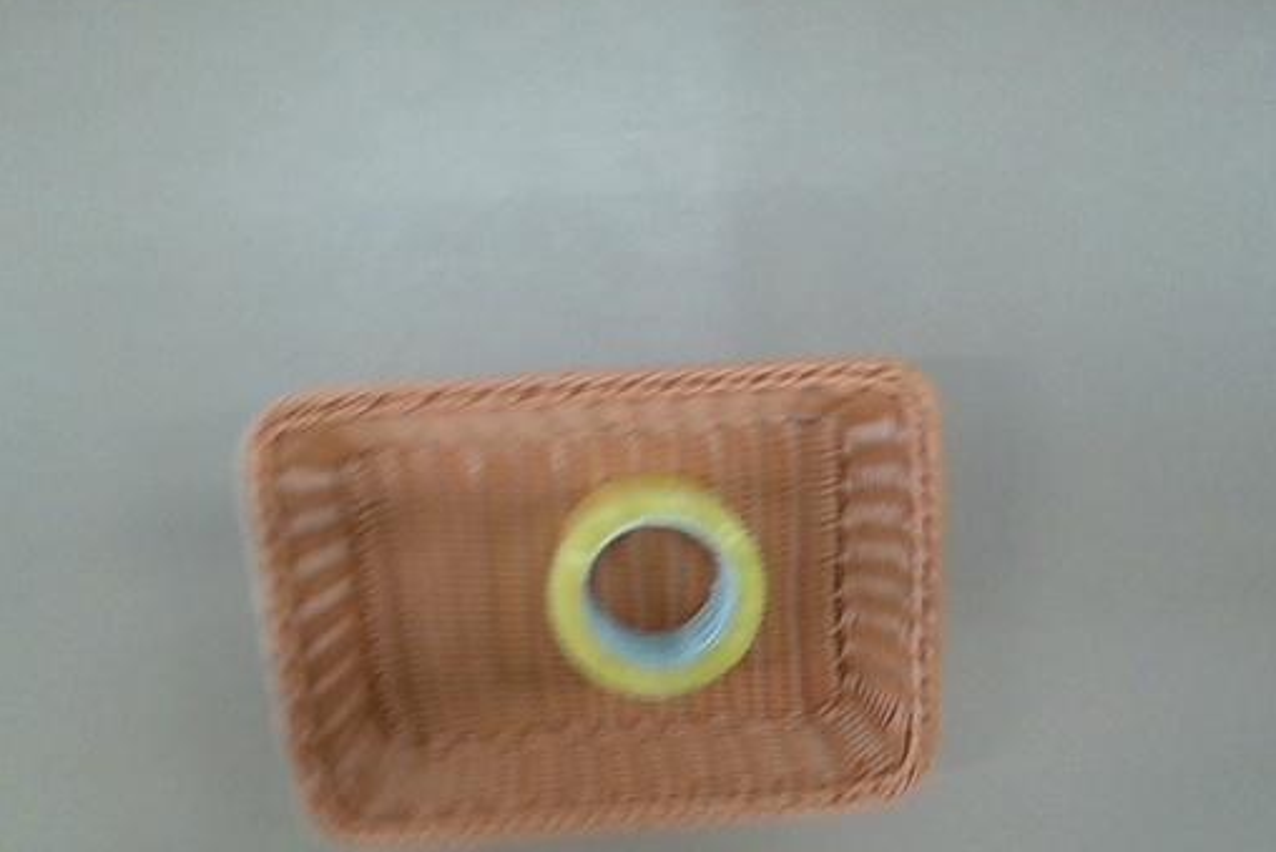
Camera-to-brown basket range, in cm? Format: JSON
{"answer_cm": 53.3}
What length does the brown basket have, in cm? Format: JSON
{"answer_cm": 34.0}
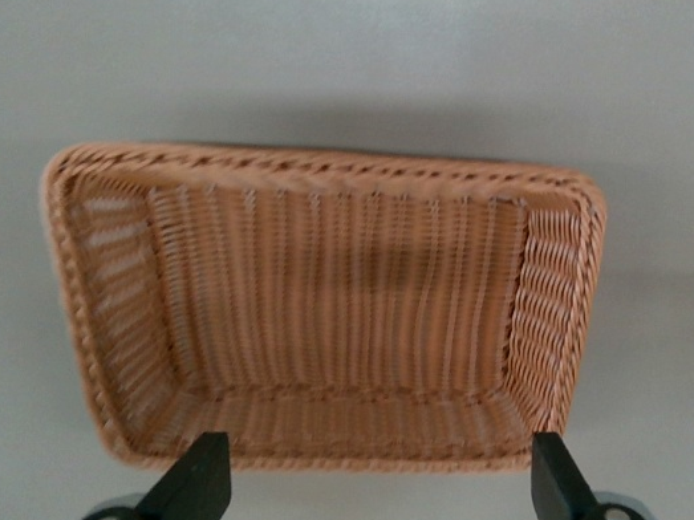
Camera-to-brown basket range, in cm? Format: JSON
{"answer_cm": 40.5}
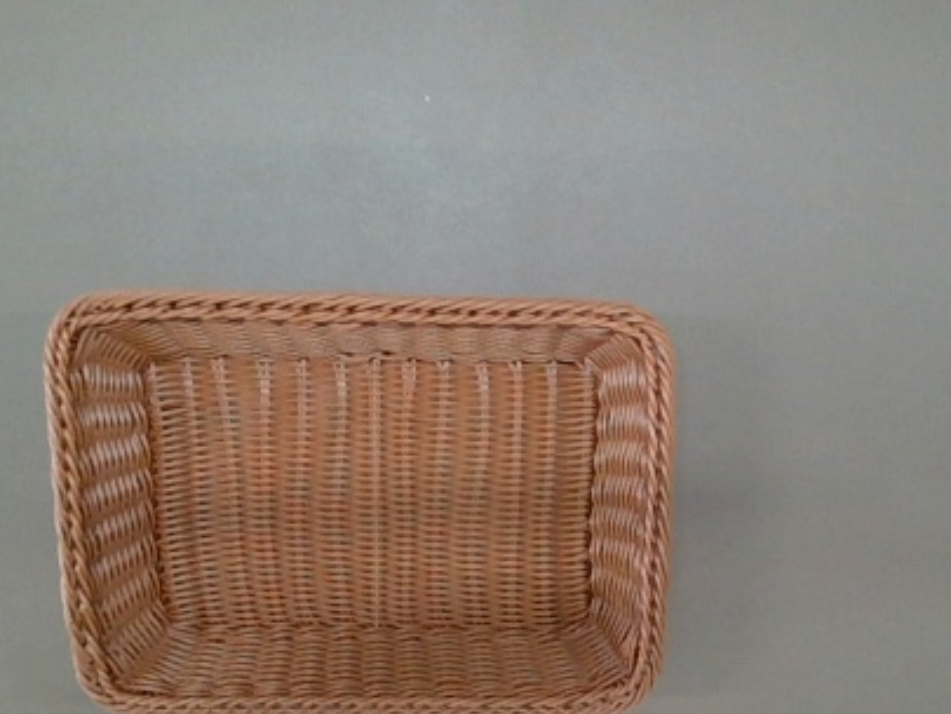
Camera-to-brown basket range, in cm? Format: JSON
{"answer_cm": 56.9}
